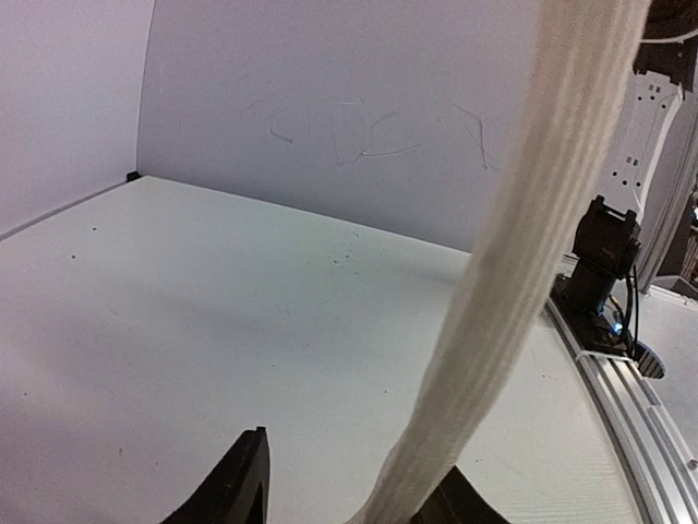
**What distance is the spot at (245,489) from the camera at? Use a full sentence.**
The depth at the spot at (245,489) is 2.8 in.

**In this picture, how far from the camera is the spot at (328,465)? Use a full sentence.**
The spot at (328,465) appears at a camera distance of 8.2 in.

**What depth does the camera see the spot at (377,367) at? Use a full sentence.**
From the viewpoint of this photo, the spot at (377,367) is 12.0 in away.

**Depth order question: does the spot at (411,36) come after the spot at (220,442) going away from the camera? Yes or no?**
Yes.

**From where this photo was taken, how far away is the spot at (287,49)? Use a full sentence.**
The spot at (287,49) has a depth from the camera of 21.8 in.

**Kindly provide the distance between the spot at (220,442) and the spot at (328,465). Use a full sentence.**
The segment joining the spot at (220,442) and the spot at (328,465) has a length of 2.7 in.

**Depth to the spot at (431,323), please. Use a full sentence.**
Measured from the camera, the spot at (431,323) is 15.0 in away.

